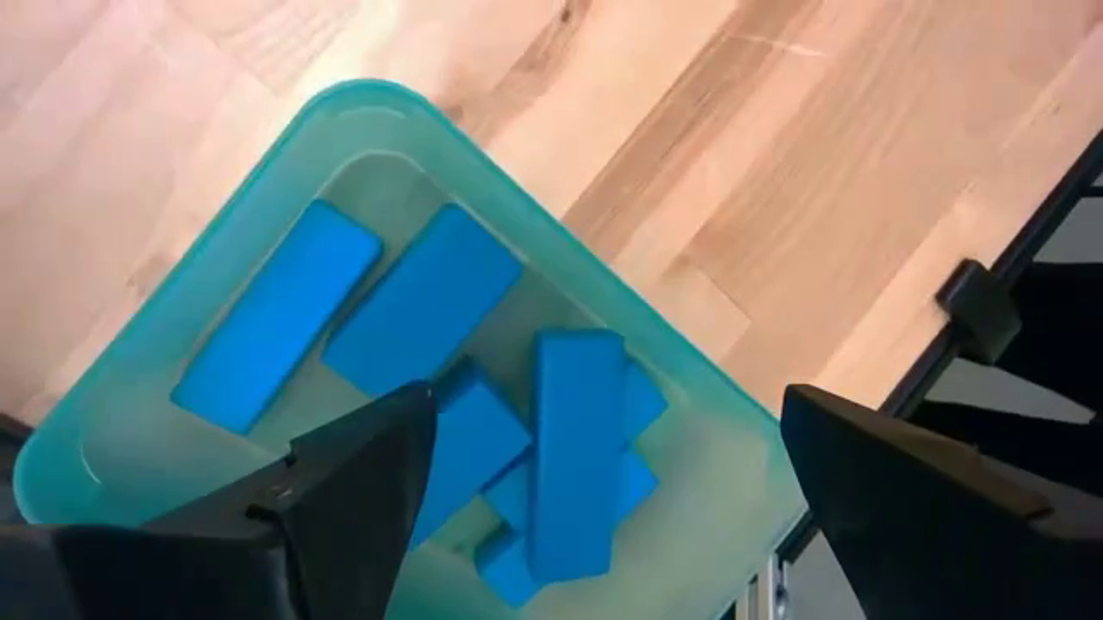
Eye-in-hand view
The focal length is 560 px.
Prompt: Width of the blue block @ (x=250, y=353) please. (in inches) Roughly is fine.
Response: 1in

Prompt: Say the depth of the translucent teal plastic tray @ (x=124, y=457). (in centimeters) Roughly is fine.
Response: 15cm

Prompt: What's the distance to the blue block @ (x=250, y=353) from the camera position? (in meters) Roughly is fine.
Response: 0.17m

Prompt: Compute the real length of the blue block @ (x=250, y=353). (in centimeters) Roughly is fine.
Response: 7cm

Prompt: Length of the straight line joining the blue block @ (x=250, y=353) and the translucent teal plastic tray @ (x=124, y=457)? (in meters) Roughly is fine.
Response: 0.04m

